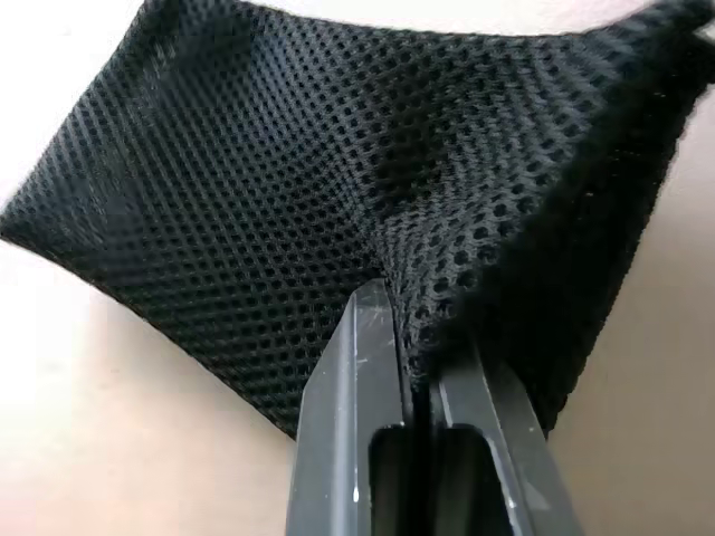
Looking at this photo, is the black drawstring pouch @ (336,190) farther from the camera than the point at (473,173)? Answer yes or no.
Yes
